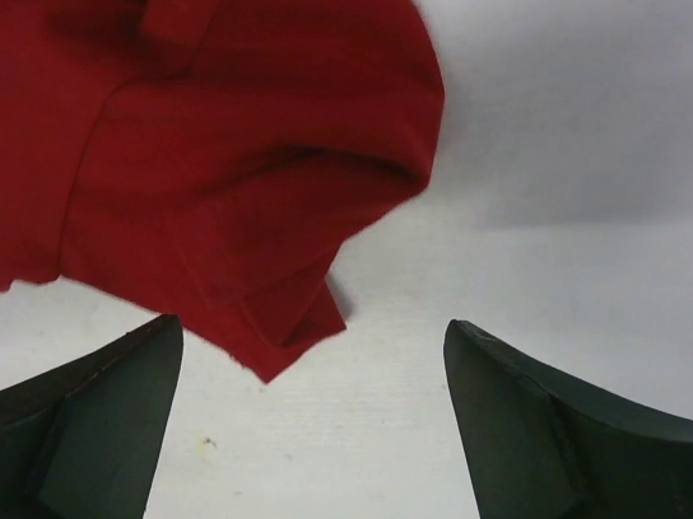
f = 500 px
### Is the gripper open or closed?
The gripper is open.

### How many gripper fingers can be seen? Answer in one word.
Two

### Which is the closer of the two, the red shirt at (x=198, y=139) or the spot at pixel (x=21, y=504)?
spot at pixel (x=21, y=504)

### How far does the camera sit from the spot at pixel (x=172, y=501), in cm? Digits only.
32.0

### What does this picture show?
A piece of red fabric lies crumpled on a white surface, with two dark gripper fingers reaching in from the bottom corners.

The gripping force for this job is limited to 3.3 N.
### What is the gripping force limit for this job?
3.3 N

